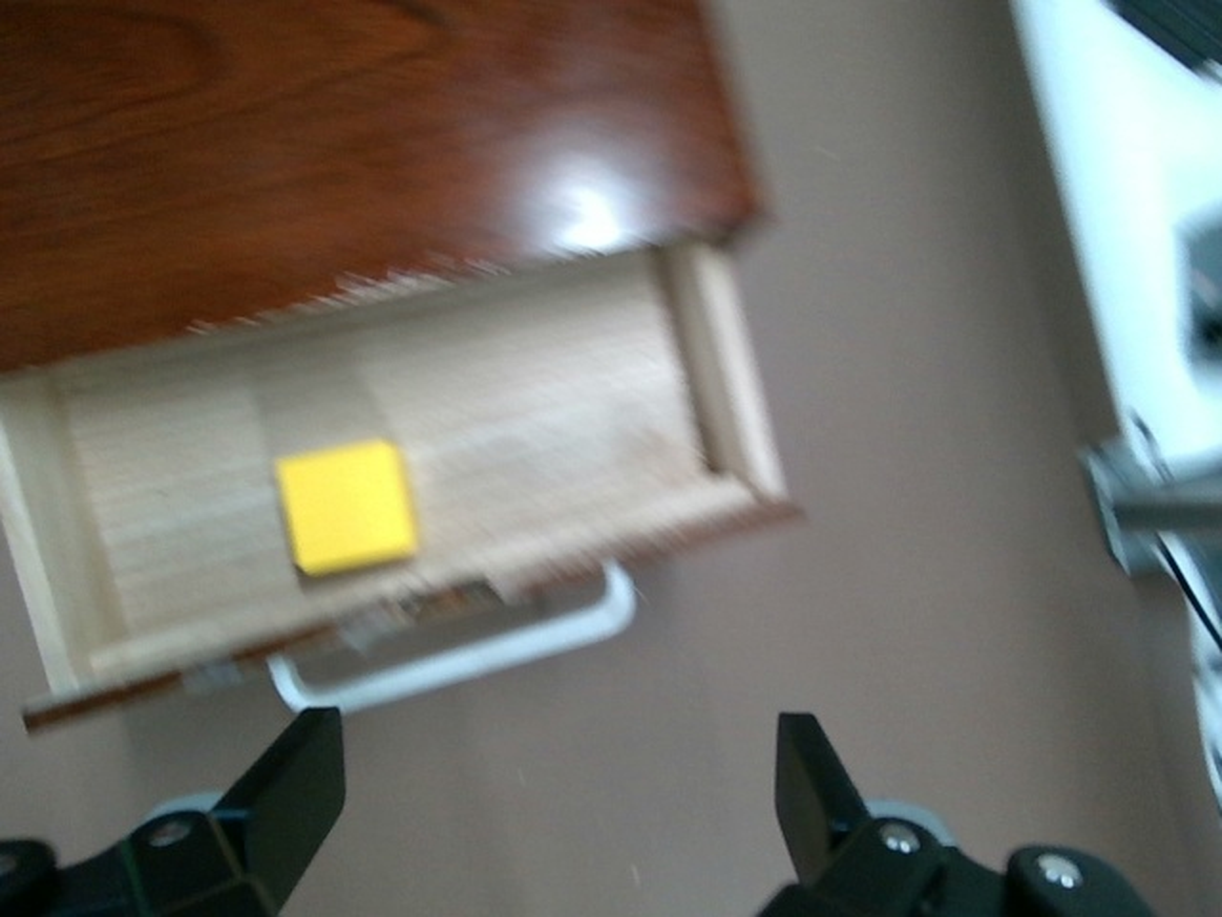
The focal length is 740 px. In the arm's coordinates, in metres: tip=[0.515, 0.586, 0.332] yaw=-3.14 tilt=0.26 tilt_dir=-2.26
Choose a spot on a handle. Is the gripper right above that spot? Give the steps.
Handle: pixel (478, 652)
Spot straight below the gripper: (511, 592)
Error right in the image ≈ -0.021 m
Error up in the image ≈ -0.016 m
Image right, in the arm's axes = (cos(yaw), sin(yaw)) = (cos(-3.14), sin(-3.14)) = (-1.000, -0.002)
Image up, in the arm's axes = (-sin(yaw), cos(yaw)) = (0.002, -1.000)
Move = error right × image right + error up × image up = -0.021 × (-1.000, -0.002) + (-0.016) × (0.002, -1.000) = (0.021, 0.016) m
Target = tip + move = (0.515, 0.586) + (0.021, 0.016) = (0.536, 0.602) m
Distance to move = √(0.021² + 0.016²) = 0.026 m
Lined up (within 0.02 m)? 0.026 ≥ 0.02, so no
